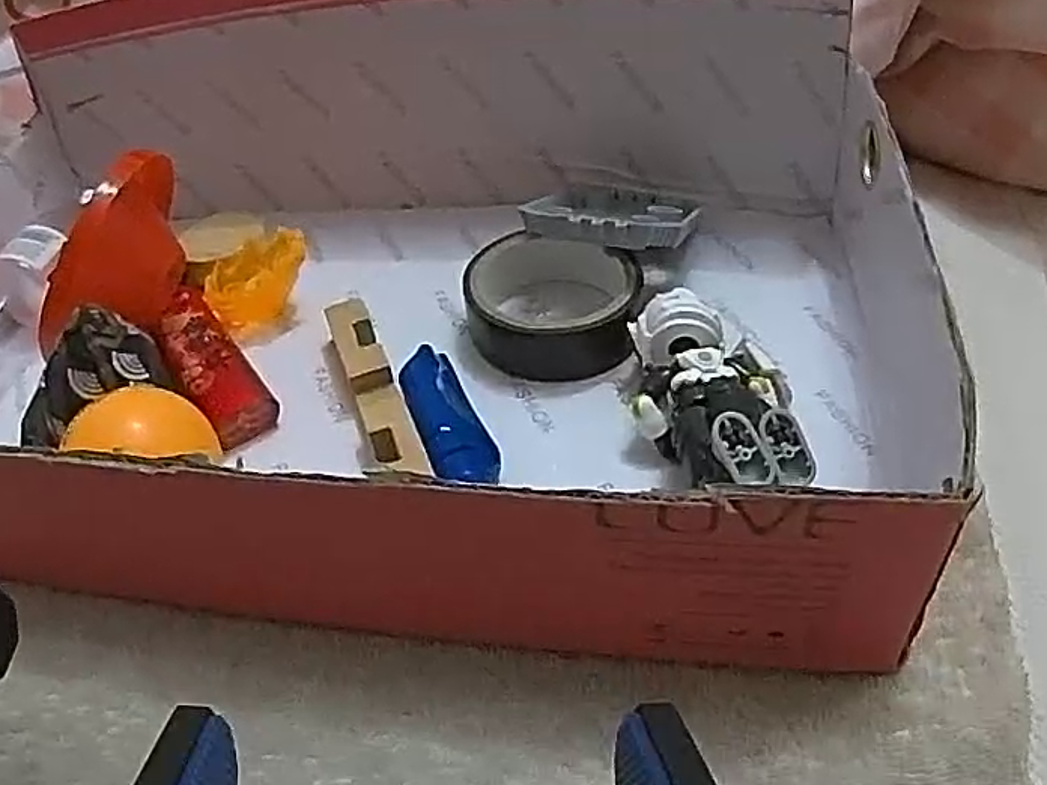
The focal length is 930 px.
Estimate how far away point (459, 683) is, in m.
0.19
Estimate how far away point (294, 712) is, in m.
0.19
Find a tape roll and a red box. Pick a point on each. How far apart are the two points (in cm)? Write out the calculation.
Tape roll: pixel (549, 303), depth ≈ 23.3 cm
Red box: pixel (349, 100), depth ≈ 27.9 cm
Gap across the image ≈ 9.6 cm
Depth gap = 27.9 − 23.3 = 4.6 cm
Straight-line distance = √(gap across the image² + depth gap²) = √(9.6² + 4.6²) = 10.6 cm
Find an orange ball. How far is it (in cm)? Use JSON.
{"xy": [157, 424], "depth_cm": 19.9}
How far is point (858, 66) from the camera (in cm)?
21.8
